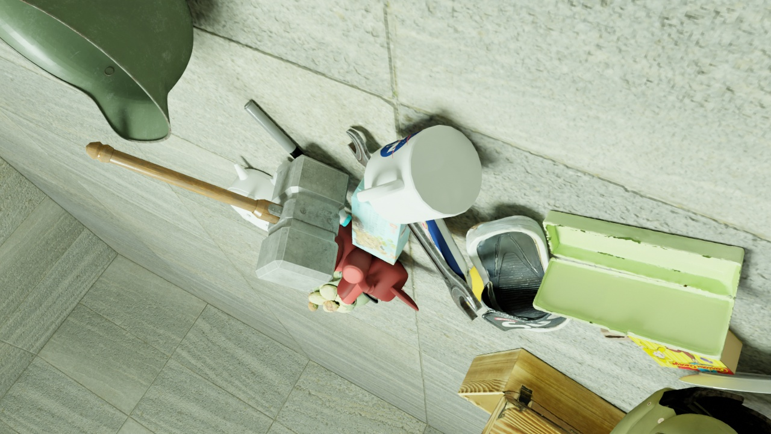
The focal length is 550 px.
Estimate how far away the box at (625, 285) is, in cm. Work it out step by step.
Endpoints: (545, 271), (732, 309)
Physical size ≈ 19.2 cm
Size in the image = √((732 - 545)² + (309 - 271)²) = 191 px
Distance = focal length · physical size / size in the image = 550 · 19.2 / 191 = 55.3 cm
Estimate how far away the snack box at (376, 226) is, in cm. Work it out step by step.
Endpoints: (351, 198), (402, 250)
Physical size ≈ 10.5 cm
Size in the image = √((402 - 351)² + (250 - 198)²) = 73 px
Distance = focal length · physical size / size in the image = 550 · 10.5 / 73 = 79.1 cm
